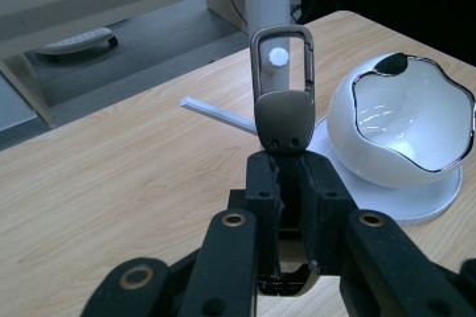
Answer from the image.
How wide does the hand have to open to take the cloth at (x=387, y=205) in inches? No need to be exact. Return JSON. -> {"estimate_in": null}
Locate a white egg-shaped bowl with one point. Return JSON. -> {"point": [405, 119]}
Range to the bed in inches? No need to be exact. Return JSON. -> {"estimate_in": null}
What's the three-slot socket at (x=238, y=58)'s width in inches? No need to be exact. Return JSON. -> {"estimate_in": null}
